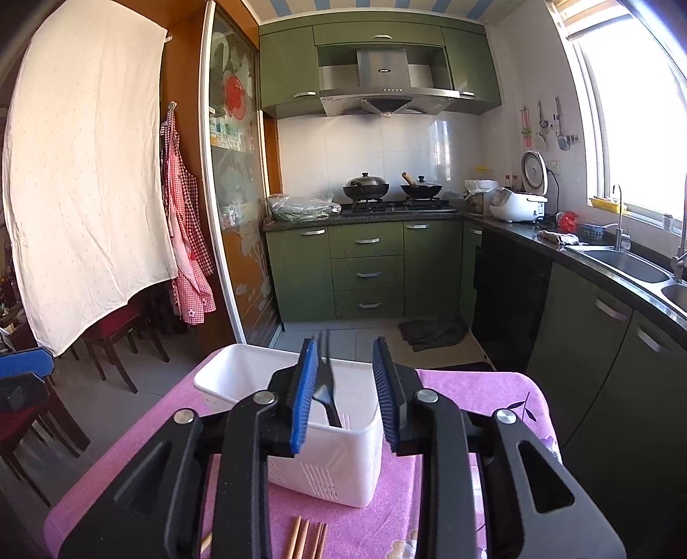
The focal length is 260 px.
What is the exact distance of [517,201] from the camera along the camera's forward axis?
3.493 ft

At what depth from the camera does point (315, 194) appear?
2.017 meters

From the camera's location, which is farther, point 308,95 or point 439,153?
point 439,153

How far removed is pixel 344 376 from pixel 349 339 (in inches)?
62.89

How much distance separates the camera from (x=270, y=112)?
159.1 centimetres

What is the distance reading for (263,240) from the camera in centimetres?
166.6

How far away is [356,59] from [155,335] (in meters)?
2.547

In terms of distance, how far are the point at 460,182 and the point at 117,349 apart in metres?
3.284

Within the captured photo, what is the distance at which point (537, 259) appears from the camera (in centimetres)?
78.7

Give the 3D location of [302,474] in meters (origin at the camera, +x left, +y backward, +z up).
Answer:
(0.033, -0.180, -0.161)

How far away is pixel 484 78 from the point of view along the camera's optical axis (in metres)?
1.266

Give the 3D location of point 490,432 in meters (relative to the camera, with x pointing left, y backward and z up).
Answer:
(-0.047, -0.064, -0.047)

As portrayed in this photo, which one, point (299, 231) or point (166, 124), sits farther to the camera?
point (299, 231)

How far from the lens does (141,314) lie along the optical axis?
1423 millimetres

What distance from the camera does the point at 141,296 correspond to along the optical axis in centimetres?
142.2

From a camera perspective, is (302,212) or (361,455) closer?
(361,455)

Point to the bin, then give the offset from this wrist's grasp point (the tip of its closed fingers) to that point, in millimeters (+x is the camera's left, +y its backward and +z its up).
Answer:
(335, 469), offset (5, -27, -97)

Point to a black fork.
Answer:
[326, 387]

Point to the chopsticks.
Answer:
(303, 539)

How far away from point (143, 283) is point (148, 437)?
0.941 metres
